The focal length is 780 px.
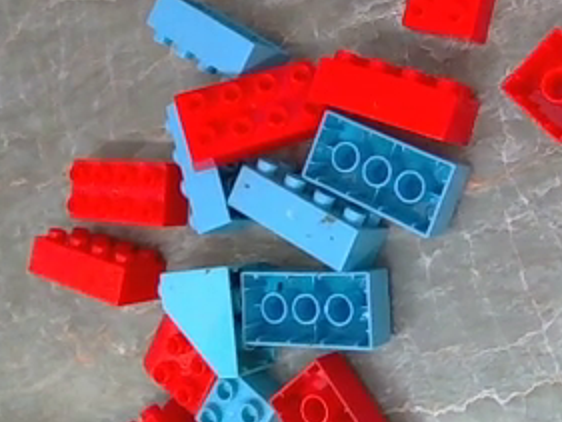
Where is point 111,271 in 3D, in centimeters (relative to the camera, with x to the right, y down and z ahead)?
(-8.0, 2.7, 38.8)

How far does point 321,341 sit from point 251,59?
0.415 feet

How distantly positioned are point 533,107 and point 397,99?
0.175ft

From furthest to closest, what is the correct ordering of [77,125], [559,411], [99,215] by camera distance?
[77,125]
[99,215]
[559,411]

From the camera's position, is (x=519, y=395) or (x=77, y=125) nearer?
(x=519, y=395)

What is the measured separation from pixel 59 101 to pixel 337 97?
199 mm

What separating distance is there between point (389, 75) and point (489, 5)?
0.170 feet

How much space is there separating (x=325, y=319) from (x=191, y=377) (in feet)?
0.25

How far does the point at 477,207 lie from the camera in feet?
1.06

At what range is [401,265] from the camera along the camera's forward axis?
13.50 inches

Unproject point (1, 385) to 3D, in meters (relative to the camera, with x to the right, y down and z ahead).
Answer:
(-0.159, 0.097, 0.476)

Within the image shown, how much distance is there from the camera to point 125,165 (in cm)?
40.0

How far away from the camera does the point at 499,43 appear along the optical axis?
31.7cm

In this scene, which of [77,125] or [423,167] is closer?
[423,167]

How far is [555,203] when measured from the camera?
30.7 centimetres

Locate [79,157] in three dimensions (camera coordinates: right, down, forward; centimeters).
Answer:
(-11.2, -3.1, 44.5)

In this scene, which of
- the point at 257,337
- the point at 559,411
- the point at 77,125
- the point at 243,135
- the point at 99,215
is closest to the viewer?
the point at 559,411

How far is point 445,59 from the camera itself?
33.0 cm

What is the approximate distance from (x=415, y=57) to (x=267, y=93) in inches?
2.64

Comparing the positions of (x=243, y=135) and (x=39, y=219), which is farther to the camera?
(x=39, y=219)

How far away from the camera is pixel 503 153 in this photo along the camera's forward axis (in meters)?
0.32

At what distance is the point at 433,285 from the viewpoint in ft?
1.10

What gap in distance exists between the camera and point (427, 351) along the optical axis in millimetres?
337
